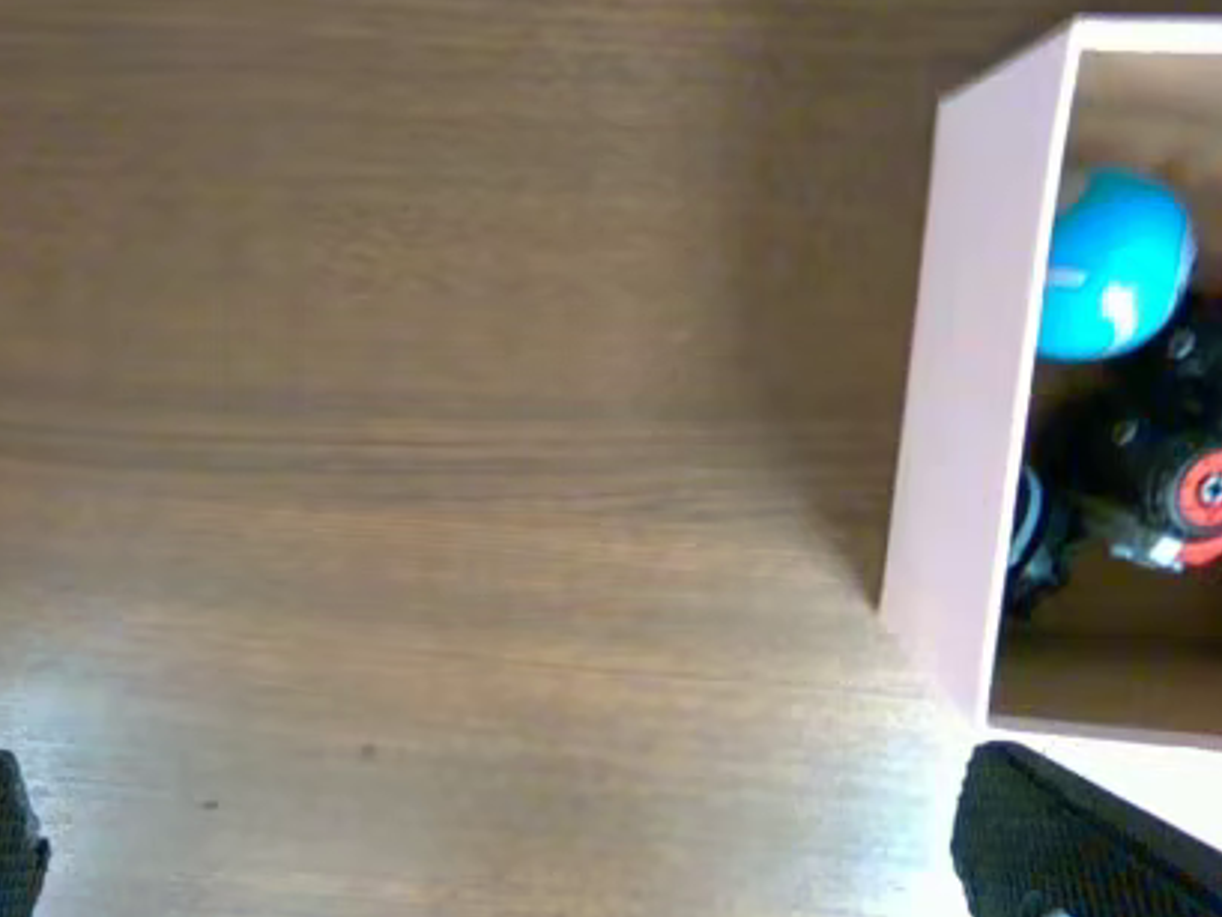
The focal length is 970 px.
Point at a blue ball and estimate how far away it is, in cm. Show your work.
Position in the image: (1124, 234)
Edges: (1106, 355), (1133, 175)
Size in the image = sqrt((1133 - 1106)^2 + (355 - 175)^2) = 182 px
True size: about 5.5 cm
Depth = focal length * true size / size in the image = 970 * 5.5 / 182 = 29.3 cm
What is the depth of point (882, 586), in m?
0.358
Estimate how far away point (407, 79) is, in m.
0.351
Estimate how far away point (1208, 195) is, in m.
0.322
